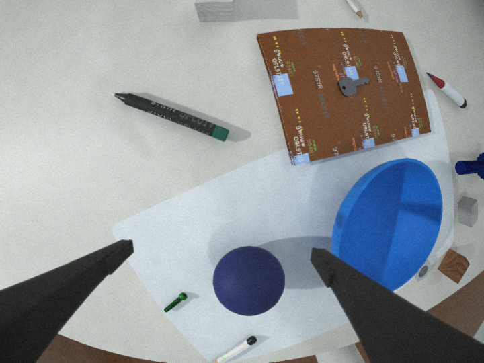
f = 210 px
the ball @ column 249, row 280 side relative to gripper (left/right) ... right
tool tip to the bolt @ column 176, row 302 ... 16.7 centimeters
nearest fingertip candidate the pencil @ column 236, row 349 vs the key @ column 350, row 85 ... the key
lateral correction for the bowl @ column 389, row 222 ... right
hand lateral shift for the book @ column 321, row 99 ... right by 8.7 centimeters
measured fingertip distance to the marker @ column 174, row 115 ... 13.2 centimeters
